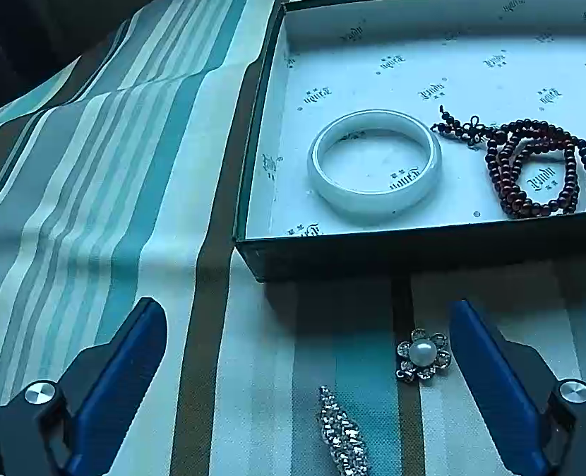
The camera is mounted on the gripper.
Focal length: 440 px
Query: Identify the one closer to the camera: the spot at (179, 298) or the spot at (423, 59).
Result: the spot at (179, 298)
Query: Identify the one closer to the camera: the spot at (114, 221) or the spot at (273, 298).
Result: the spot at (273, 298)
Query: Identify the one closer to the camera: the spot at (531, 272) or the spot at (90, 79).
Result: the spot at (531, 272)
